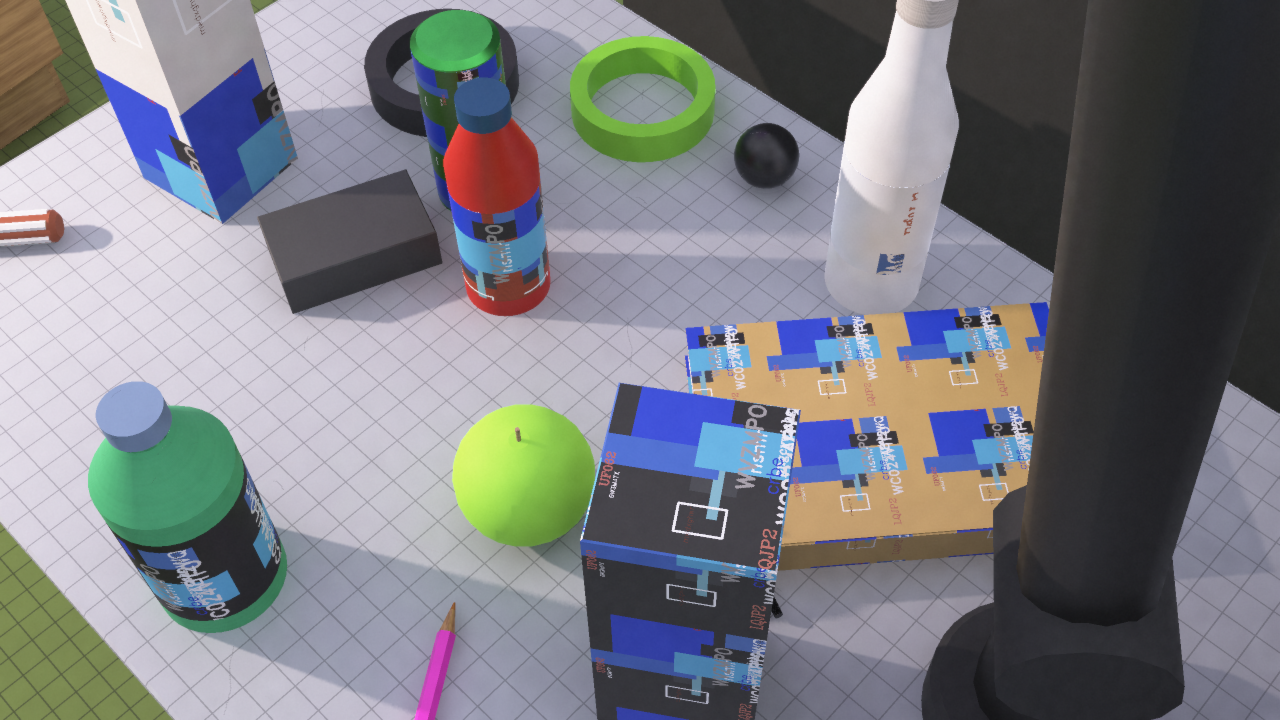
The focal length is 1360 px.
* **camera depth of the book at (889, 423):** 762 millimeters
* **the bottle at (496, 202)–the book at (889, 423) distance:** 252 millimeters
* **the bottle at (496, 202) rearward offset from pixel (1178, 436):** 326 millimeters
* **pixel (126, 203) depth:** 905 millimeters
* **less depth (pixel (793, 664) vs pixel (1072, 531)):** Pixel (1072, 531)
* **pixel (625, 131) to pixel (986, 627) dist:** 406 millimeters
